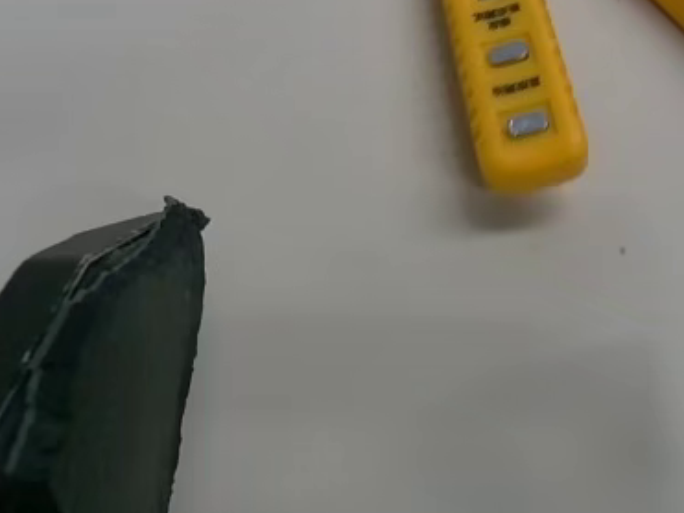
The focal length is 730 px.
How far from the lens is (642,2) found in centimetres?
15.3

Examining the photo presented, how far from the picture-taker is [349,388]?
0.370 ft

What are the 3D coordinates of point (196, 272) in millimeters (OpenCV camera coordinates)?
(-19, 2, 98)

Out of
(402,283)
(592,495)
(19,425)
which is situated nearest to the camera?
(19,425)

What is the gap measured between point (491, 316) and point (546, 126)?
35 millimetres

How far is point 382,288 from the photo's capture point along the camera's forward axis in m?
0.122

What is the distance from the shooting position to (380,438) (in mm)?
108

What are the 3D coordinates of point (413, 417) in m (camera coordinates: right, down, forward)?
(0.011, 0.024, 0.110)

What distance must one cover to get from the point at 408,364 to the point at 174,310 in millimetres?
41

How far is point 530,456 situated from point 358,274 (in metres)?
0.041

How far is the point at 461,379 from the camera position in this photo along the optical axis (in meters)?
0.113

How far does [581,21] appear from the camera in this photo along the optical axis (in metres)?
0.150

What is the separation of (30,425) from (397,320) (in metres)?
0.069

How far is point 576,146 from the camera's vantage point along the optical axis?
0.120m

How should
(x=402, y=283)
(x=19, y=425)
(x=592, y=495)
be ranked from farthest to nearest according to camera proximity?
(x=402, y=283), (x=592, y=495), (x=19, y=425)

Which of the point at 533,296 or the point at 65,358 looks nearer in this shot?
the point at 65,358

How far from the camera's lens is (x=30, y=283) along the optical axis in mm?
69

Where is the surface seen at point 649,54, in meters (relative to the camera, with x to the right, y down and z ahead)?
(0.065, -0.043, 0.147)

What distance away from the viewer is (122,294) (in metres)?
0.072

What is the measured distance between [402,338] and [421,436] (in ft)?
0.054

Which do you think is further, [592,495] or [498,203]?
[498,203]

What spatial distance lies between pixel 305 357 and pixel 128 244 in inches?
1.71

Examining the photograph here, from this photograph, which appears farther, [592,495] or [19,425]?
[592,495]
